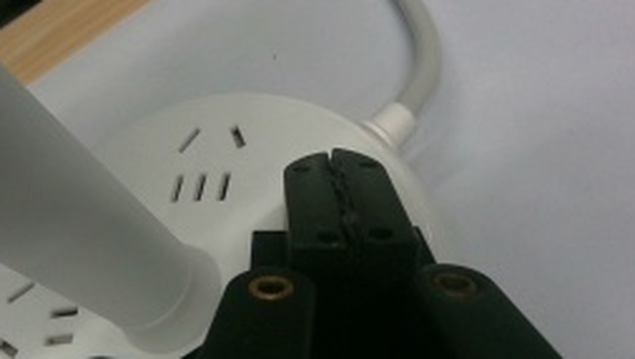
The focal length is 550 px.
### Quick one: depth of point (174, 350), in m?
about 0.104 m

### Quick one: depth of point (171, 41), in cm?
about 20.6 cm

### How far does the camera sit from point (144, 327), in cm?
about 10.2 cm

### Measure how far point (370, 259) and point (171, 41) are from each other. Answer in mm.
about 159 mm

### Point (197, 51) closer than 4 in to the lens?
no

